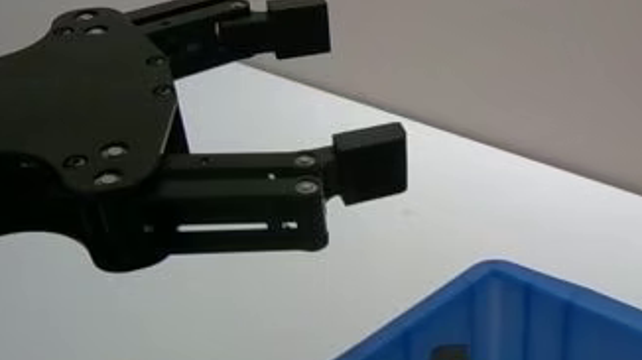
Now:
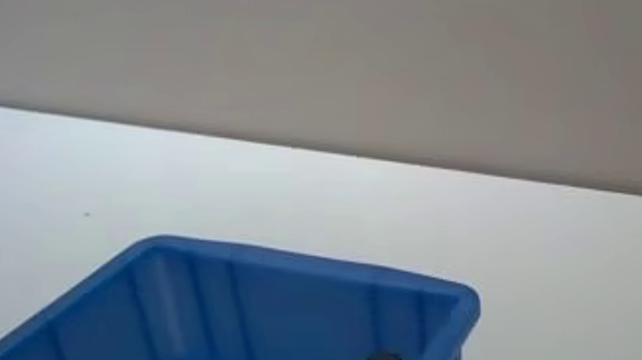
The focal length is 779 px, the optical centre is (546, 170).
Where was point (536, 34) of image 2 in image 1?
out of view
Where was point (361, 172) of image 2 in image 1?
out of view
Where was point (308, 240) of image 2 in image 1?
[611, 282]
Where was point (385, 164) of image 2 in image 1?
out of view
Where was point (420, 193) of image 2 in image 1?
out of view
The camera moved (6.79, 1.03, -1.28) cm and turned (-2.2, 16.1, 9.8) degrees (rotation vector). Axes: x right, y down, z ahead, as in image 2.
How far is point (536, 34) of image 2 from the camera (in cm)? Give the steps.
Match in image 1: out of view, so can't triangulate
Depth by eye ≈ 53.7 cm
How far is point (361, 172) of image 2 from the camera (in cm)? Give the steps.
Match in image 1: out of view, so can't triangulate
Depth by eye ≈ 58.6 cm
